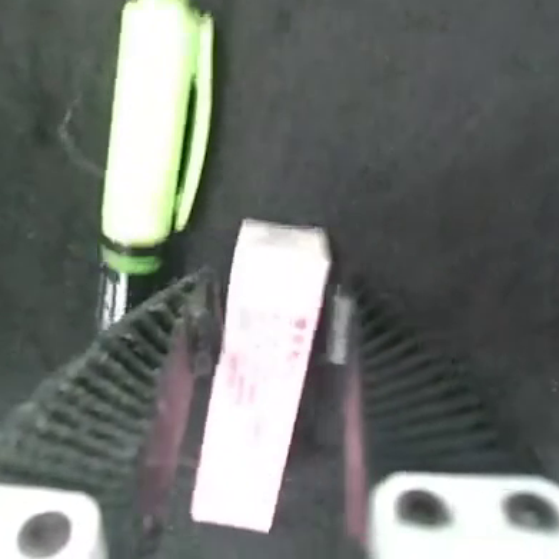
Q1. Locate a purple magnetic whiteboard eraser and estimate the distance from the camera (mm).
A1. This photo doesn't show any purple magnetic whiteboard eraser.

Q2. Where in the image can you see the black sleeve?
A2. I can't spot any black sleeve.

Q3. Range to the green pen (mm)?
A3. 109 mm

